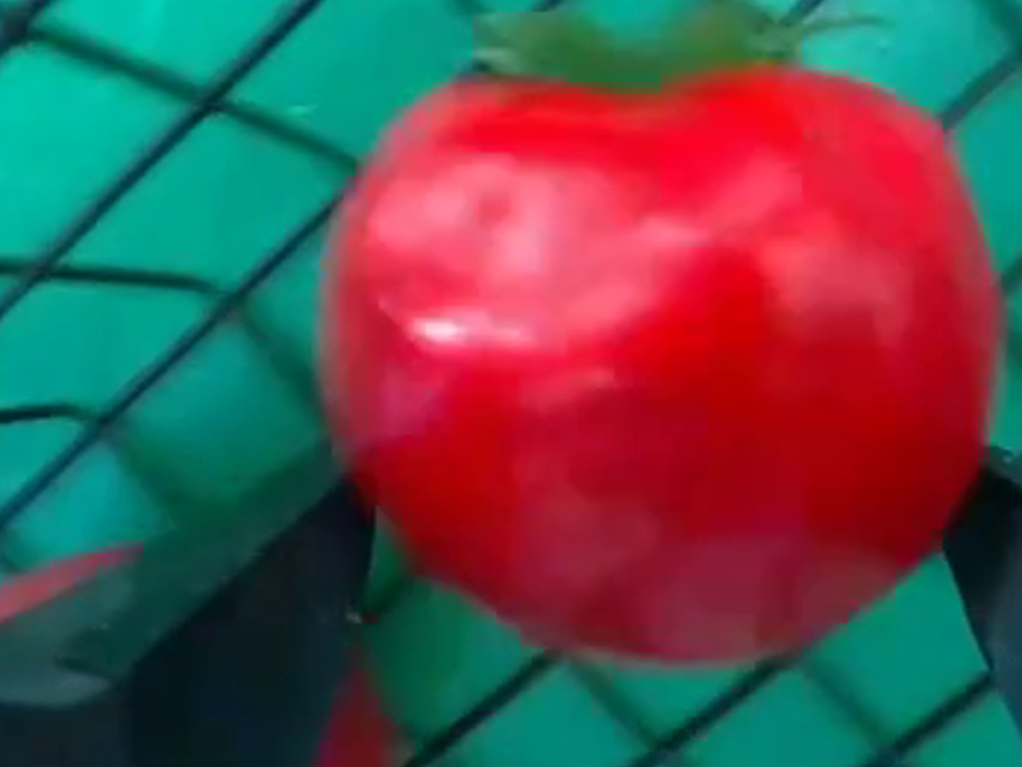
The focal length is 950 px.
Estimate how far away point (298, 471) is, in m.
0.096
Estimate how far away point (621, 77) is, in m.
0.091
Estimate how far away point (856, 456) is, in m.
0.081
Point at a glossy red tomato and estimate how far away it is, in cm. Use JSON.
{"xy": [653, 365], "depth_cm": 7.5}
